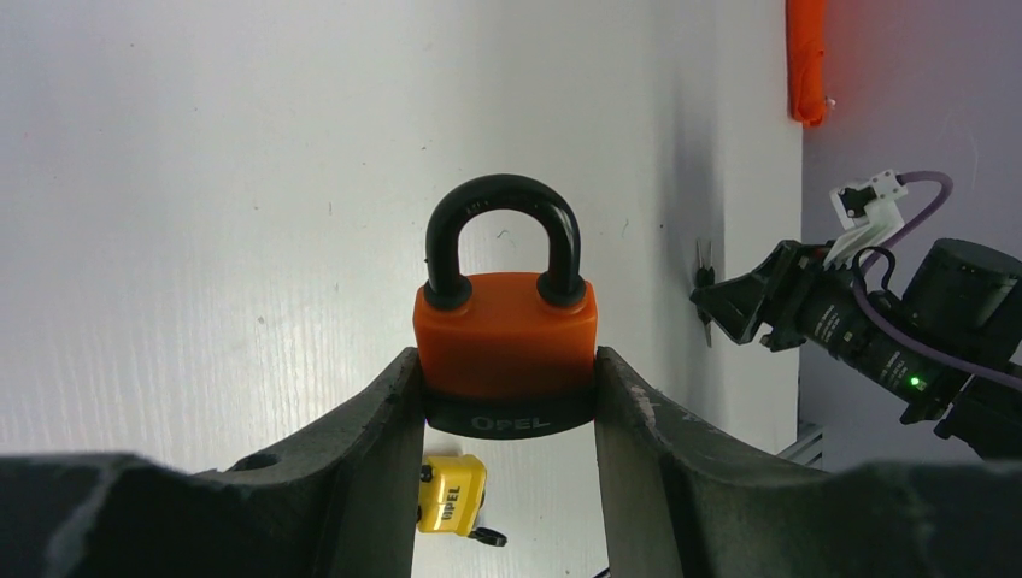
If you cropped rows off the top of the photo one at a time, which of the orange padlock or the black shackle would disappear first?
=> The black shackle
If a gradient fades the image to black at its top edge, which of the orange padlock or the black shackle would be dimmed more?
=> The black shackle
